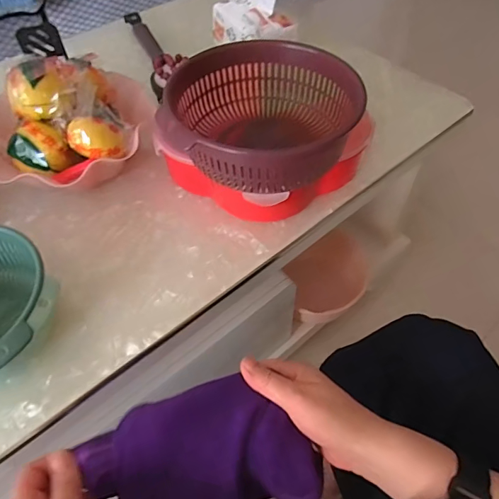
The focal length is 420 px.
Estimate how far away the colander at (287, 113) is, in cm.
46.7
